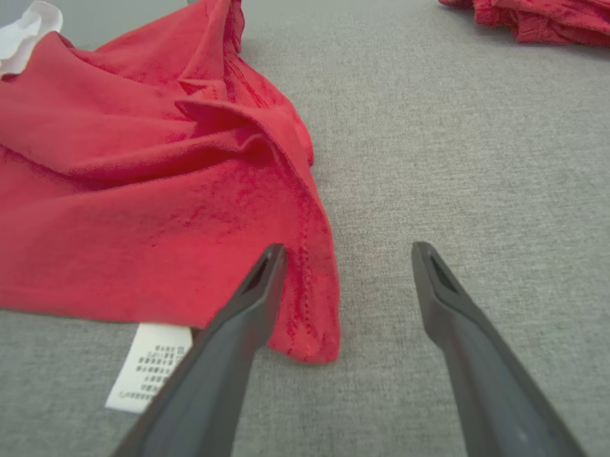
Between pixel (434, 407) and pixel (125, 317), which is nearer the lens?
Pixel (434, 407).
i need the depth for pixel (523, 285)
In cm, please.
10.8 cm.
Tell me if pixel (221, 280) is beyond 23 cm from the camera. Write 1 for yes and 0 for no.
0
